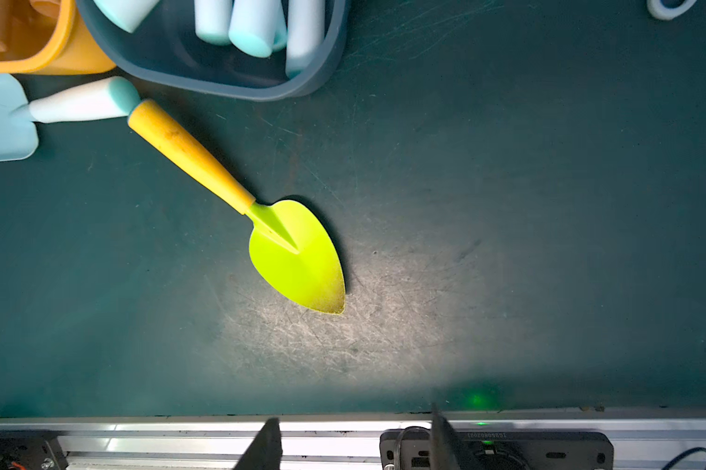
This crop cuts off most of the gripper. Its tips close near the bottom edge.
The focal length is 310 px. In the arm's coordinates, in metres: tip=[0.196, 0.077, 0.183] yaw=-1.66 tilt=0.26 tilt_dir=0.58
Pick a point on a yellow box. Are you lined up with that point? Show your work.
Yellow box: pixel (52, 47)
Where the gripper would land: (390, 271)
Offset right in the picture ≈ -0.211 m
Offset up in the picture ≈ 0.144 m
Picture right, in the arm's axes = (cos(yaw), sin(yaw)) = (cos(-1.66), sin(-1.66)) = (-0.089, -0.996)
Picture up, in the arm's axes = (-sin(yaw), cos(yaw)) = (0.996, -0.089)
Move = offset right · picture right + offset up · picture up = -0.211 · (-0.089, -0.996) + 0.144 · (0.996, -0.089) = (0.162, 0.197) m
Target = tip + move = (0.196, 0.077) + (0.162, 0.197) = (0.358, 0.274) m
Distance to move = √(0.162² + 0.197²) = 0.255 m
Lined up (within 0.02 m)? 0.255 ≥ 0.02, so no
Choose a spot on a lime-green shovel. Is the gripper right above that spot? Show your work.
Lime-green shovel: pixel (294, 257)
Where the gripper would land: (390, 271)
Offset right in the picture ≈ -0.082 m
Offset up in the picture ≈ 0.010 m
Picture right, in the arm's axes = (cos(yaw), sin(yaw)) = (cos(-1.66), sin(-1.66)) = (-0.089, -0.996)
Picture up, in the arm's axes = (-sin(yaw), cos(yaw)) = (0.996, -0.089)
Move = offset right · picture right + offset up · picture up = -0.082 · (-0.089, -0.996) + 0.010 · (0.996, -0.089) = (0.017, 0.081) m
Target = tip + move = (0.196, 0.077) + (0.017, 0.081) = (0.213, 0.158) m
Distance to move = √(0.017² + 0.081²) = 0.083 m
Lined up (within 0.02 m)? 0.083 ≥ 0.02, so no
